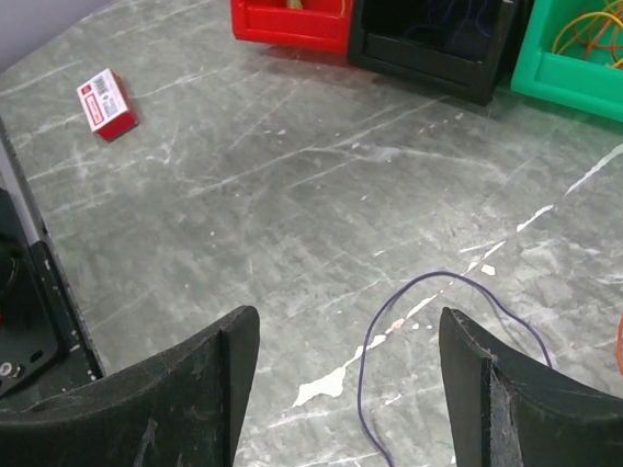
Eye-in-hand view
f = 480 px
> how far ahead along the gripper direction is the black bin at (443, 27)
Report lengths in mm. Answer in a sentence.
Projected onto the approach axis, the distance from the fingertips to the black bin at (443, 27) comes to 330mm.
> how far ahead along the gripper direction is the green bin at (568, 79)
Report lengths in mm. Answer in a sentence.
Projected onto the approach axis, the distance from the fingertips to the green bin at (568, 79) comes to 211mm.
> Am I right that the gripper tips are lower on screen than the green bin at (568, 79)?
Yes.
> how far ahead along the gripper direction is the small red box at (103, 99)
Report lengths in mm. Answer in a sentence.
Projected onto the approach axis, the distance from the fingertips to the small red box at (103, 99) comes to 312mm.
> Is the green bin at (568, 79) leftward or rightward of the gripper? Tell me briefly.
The green bin at (568, 79) lies to the gripper's right.
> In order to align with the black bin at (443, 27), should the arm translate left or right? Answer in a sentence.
Relative to the end effector, the black bin at (443, 27) falls on the right.
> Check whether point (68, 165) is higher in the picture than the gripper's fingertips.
Yes.
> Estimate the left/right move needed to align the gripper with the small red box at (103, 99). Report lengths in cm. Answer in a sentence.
The side-to-side move that centers the gripper on the small red box at (103, 99) is 23.8cm to the left.
